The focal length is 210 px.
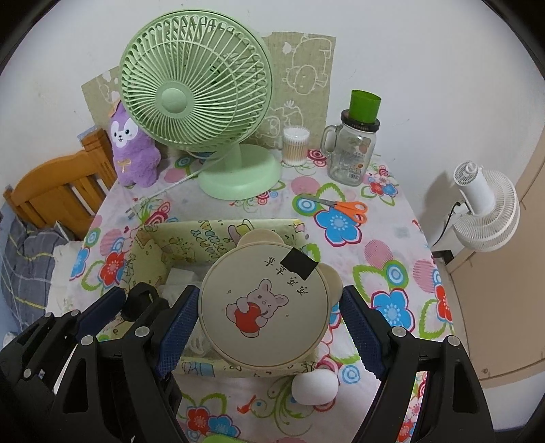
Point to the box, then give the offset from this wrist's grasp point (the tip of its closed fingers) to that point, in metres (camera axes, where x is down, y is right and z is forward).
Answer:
[191, 235], offset (-0.034, -0.094, 0.103)

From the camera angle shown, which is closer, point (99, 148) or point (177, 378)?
point (177, 378)

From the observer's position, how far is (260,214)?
1.172 feet

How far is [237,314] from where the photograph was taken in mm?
106

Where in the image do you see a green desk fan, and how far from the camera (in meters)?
[198, 102], 0.192 meters

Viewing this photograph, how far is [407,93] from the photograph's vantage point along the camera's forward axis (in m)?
0.339

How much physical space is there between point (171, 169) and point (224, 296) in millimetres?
442

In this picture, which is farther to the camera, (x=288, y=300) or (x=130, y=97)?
(x=130, y=97)

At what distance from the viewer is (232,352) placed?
3.77 inches

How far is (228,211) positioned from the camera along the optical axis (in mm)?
363

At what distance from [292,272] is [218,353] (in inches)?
2.42

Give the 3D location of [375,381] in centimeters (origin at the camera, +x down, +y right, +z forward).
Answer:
(19.0, 13.5, 19.5)

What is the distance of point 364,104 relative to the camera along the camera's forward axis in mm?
265

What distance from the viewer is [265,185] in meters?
0.388

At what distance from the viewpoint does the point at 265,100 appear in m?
0.213

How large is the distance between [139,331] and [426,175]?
0.783 m

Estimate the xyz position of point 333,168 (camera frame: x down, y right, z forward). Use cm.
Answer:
(-12.7, 12.2, 38.6)

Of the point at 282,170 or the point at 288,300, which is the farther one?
the point at 282,170

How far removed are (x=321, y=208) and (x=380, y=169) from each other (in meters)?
0.218

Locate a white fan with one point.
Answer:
(484, 211)
